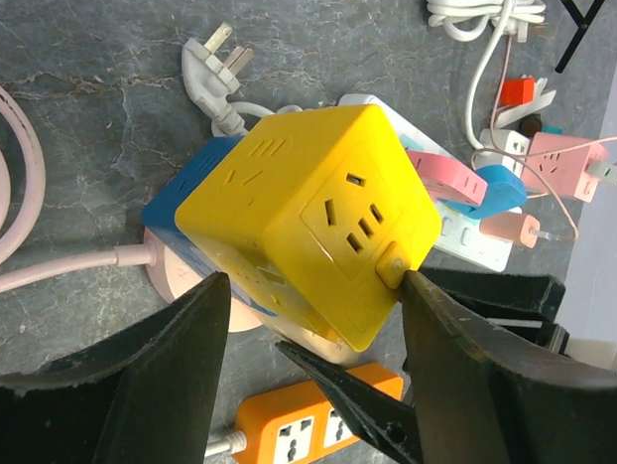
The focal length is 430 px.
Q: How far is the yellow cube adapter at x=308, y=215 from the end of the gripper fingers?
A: 3.9 centimetres
